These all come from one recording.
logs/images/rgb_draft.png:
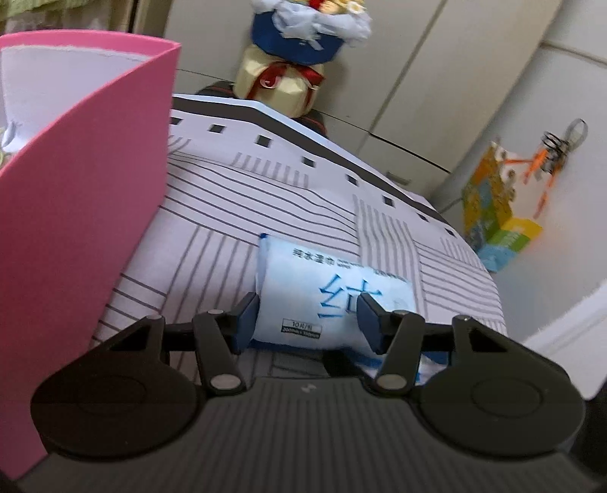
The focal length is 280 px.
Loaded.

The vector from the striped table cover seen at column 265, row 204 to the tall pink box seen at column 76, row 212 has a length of 16.1 centimeters.
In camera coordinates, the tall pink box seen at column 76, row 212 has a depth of 7.7 centimeters.
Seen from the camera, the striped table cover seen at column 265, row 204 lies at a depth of 22.9 centimeters.
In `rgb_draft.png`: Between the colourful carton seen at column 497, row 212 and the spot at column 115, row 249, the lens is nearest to the spot at column 115, row 249.
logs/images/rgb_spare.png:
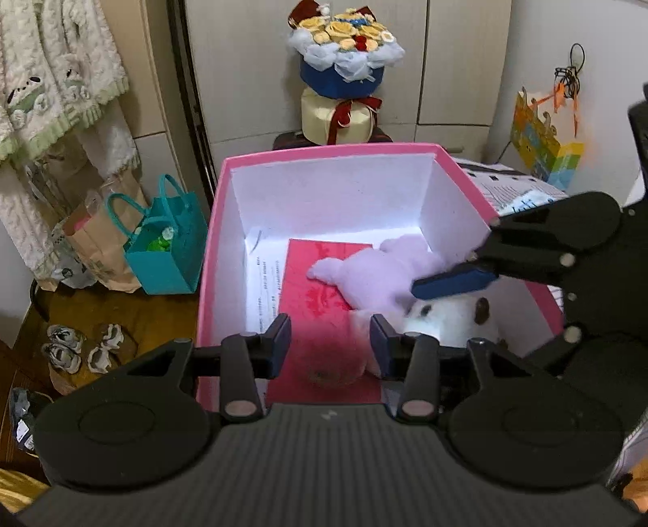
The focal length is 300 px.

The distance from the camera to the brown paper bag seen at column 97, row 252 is 75.1 centimeters.
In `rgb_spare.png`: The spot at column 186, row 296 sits 107.8 centimeters from the camera.
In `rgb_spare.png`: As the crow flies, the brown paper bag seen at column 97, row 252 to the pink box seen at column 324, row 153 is 87.4 centimeters.
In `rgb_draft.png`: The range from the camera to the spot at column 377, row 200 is 31.9 centimeters.
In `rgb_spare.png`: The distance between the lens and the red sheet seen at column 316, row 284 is 28.7 centimeters.
